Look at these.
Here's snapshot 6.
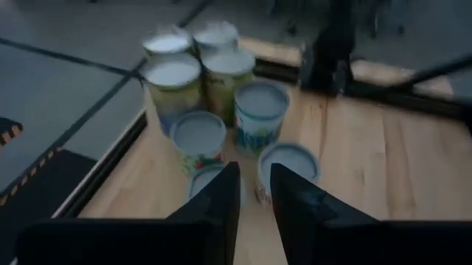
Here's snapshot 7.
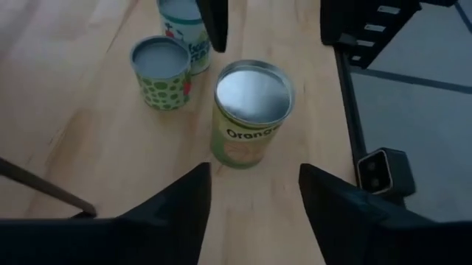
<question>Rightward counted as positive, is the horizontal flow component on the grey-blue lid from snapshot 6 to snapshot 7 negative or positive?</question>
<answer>negative</answer>
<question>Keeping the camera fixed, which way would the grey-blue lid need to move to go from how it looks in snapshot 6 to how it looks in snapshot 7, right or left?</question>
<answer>left</answer>
